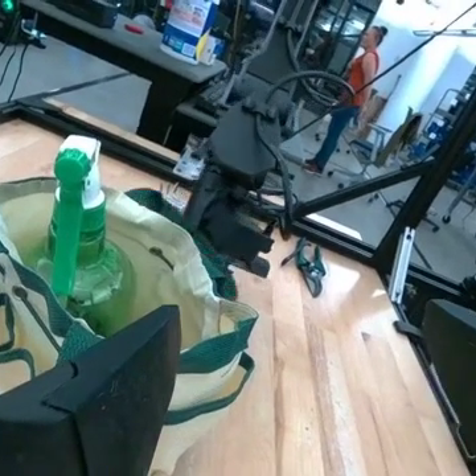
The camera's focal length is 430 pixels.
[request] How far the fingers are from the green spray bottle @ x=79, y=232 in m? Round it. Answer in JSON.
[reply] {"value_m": 0.16}
